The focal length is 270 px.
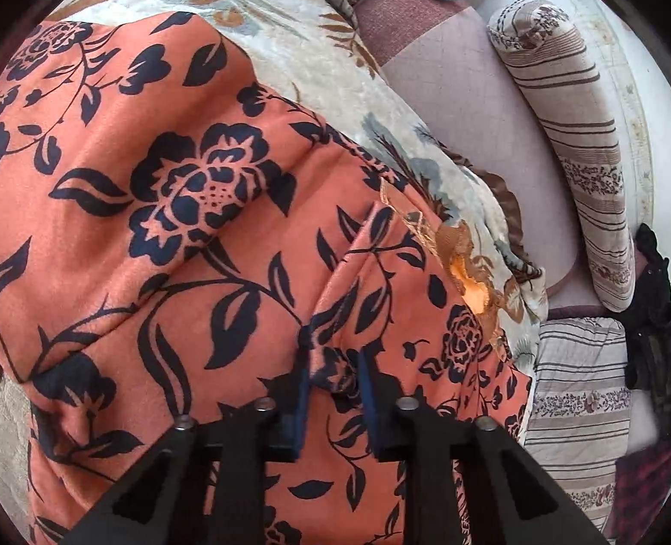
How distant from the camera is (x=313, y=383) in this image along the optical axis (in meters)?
0.112

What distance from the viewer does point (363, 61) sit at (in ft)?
0.783

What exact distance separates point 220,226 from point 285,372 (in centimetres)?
6.7

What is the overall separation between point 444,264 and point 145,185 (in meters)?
0.210

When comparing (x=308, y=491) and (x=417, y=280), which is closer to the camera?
(x=308, y=491)

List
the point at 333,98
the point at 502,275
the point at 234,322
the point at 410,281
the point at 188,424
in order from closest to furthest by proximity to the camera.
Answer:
1. the point at 188,424
2. the point at 234,322
3. the point at 410,281
4. the point at 333,98
5. the point at 502,275

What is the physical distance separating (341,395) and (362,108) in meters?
0.229

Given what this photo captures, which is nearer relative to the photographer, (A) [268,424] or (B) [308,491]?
(A) [268,424]

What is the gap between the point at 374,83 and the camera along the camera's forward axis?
238 mm

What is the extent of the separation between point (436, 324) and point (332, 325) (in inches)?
3.64

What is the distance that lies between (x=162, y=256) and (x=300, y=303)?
64mm

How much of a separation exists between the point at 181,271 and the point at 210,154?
51mm

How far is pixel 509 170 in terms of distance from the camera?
338 mm

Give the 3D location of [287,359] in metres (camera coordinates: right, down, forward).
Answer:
(-0.021, 0.038, 0.110)

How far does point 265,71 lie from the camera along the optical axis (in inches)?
5.45

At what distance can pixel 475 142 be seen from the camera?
1.065 feet

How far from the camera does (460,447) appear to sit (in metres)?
0.060

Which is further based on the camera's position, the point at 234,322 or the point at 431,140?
the point at 431,140

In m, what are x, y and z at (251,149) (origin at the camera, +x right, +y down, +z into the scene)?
(-0.037, -0.055, 0.104)

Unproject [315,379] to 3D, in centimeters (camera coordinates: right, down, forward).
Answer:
(-0.9, 4.8, 11.1)

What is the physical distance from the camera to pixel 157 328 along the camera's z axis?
2.88 inches

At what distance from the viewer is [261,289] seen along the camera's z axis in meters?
0.109

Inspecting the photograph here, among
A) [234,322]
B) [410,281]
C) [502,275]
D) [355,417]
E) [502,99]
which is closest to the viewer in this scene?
[234,322]
